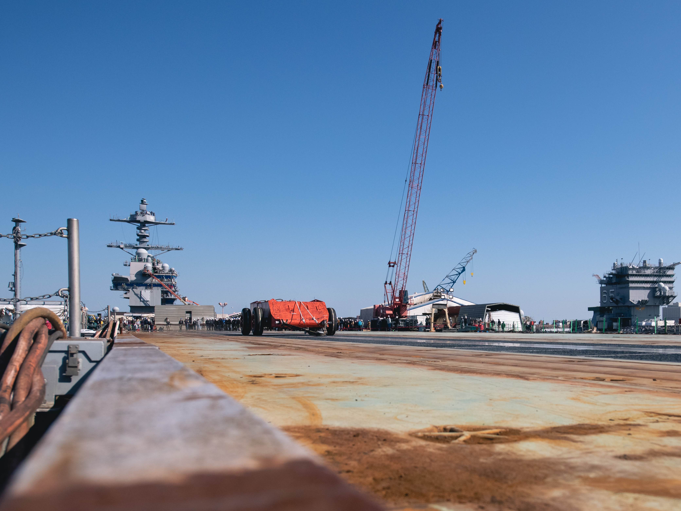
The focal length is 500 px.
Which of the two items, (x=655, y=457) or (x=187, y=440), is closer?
(x=187, y=440)

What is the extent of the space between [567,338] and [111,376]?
89.5 ft

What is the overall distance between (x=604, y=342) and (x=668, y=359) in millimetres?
10982

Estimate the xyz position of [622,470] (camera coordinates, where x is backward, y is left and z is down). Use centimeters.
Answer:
(-267, -152, 116)

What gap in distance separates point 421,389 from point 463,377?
1535 mm

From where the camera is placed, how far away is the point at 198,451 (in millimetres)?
931

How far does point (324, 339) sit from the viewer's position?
24.6 meters

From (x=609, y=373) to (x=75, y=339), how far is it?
7200 millimetres

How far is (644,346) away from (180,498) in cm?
1939

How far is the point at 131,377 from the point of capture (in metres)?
2.17

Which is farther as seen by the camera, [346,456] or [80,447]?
[346,456]

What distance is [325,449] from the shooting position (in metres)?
3.13

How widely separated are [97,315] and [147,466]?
4434 cm

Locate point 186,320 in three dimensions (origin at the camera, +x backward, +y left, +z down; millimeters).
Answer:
(-73706, 22279, 9513)

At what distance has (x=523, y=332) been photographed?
4183 centimetres

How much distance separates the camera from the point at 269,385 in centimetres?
617

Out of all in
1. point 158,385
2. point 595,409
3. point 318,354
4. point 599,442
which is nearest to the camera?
point 158,385

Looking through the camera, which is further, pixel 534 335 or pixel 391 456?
pixel 534 335

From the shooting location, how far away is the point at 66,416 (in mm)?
1278

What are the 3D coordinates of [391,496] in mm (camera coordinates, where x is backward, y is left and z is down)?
(-2300, -236, 1105)

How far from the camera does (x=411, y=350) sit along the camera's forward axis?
14.6 metres

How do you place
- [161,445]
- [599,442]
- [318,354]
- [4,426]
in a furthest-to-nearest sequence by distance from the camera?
[318,354], [599,442], [4,426], [161,445]

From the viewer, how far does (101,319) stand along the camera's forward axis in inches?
1476
